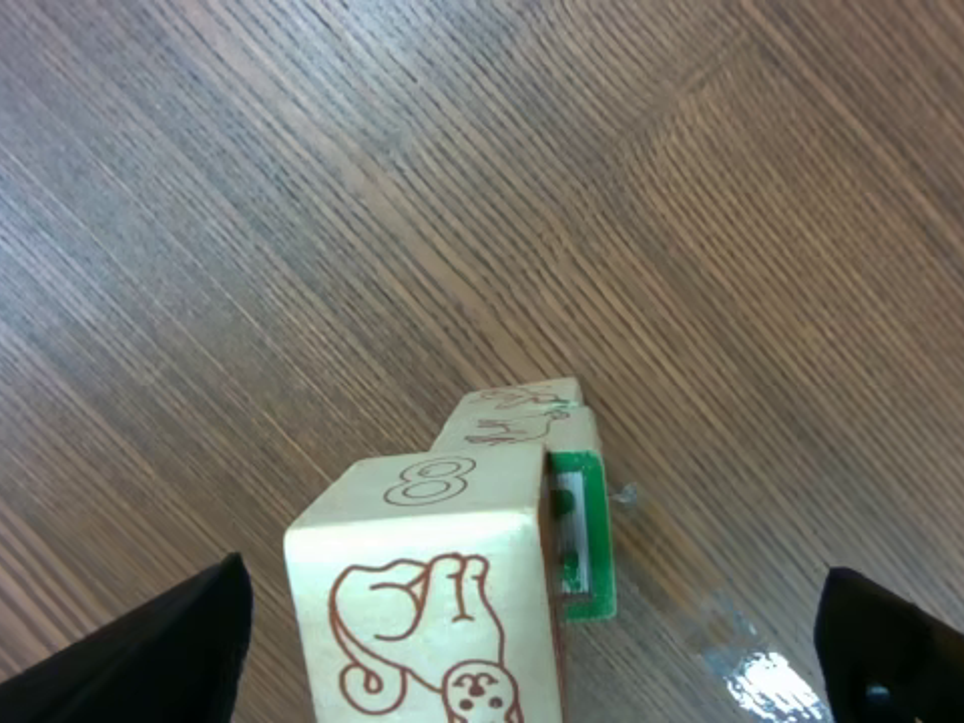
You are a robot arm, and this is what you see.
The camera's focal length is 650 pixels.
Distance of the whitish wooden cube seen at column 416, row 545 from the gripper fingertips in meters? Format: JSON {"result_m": 0.028}
